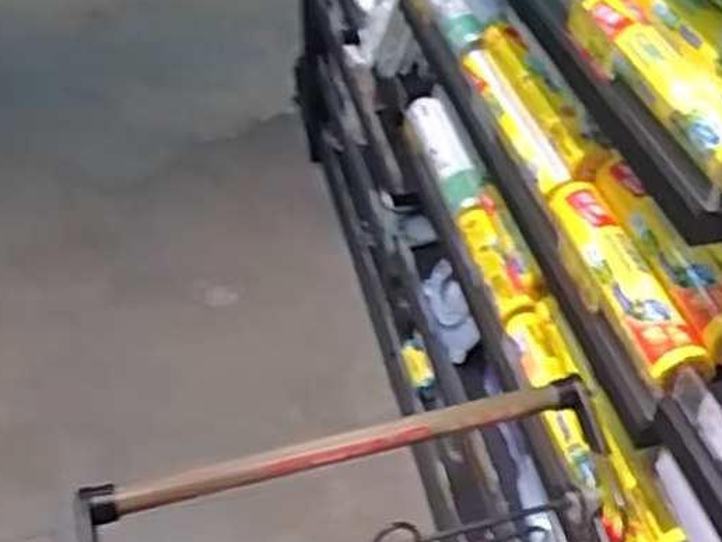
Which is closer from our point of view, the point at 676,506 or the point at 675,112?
the point at 675,112

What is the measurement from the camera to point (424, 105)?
4.854ft

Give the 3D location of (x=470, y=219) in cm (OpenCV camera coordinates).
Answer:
(15.4, -7.2, 127.7)

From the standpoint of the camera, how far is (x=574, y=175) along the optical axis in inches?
36.40

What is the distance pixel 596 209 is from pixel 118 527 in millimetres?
1231

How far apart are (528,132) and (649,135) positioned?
0.943 feet

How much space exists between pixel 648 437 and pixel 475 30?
0.659m

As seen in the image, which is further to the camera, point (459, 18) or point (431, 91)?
point (431, 91)

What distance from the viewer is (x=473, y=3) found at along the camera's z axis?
4.310 feet

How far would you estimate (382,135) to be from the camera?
6.101 feet

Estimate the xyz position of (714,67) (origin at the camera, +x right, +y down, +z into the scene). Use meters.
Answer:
(0.255, -0.147, 0.639)

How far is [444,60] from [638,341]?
1.929 ft

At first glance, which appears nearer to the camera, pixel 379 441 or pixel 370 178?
pixel 379 441

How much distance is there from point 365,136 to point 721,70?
144.1 cm

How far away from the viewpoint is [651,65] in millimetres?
720

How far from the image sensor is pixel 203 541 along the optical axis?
5.886 feet

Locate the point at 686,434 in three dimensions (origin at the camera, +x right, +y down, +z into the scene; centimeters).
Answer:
(25.3, 12.8, 70.4)

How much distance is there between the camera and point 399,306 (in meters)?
1.921

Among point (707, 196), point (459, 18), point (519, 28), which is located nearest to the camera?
point (707, 196)

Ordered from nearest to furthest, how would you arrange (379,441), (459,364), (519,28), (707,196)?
(707,196), (379,441), (519,28), (459,364)

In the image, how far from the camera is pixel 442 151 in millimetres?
1388

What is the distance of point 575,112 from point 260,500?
43.53 inches

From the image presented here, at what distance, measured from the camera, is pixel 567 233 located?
0.934m
